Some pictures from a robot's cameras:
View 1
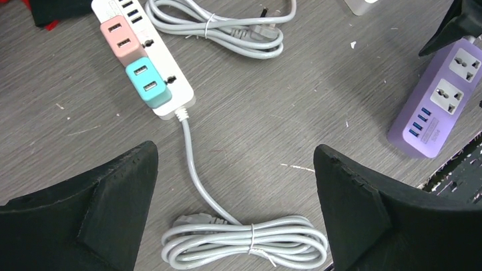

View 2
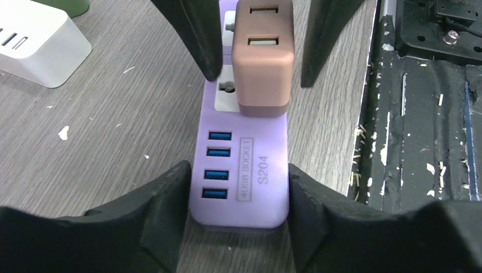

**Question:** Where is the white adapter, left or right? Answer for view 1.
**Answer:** left

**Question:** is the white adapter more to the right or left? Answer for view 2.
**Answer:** left

